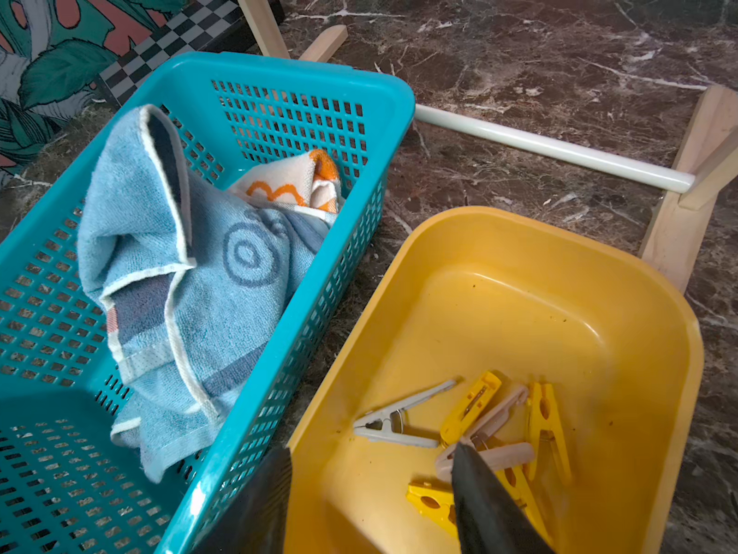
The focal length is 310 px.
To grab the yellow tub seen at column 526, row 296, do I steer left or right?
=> right
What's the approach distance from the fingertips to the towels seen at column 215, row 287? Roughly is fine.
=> roughly 12cm
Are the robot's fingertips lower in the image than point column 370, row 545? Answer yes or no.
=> no
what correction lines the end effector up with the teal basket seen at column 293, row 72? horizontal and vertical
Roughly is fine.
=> left by 6cm / up by 12cm
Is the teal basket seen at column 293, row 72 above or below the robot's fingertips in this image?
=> above
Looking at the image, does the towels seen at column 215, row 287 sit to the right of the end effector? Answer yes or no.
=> no
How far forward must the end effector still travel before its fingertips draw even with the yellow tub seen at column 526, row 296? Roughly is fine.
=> roughly 14cm
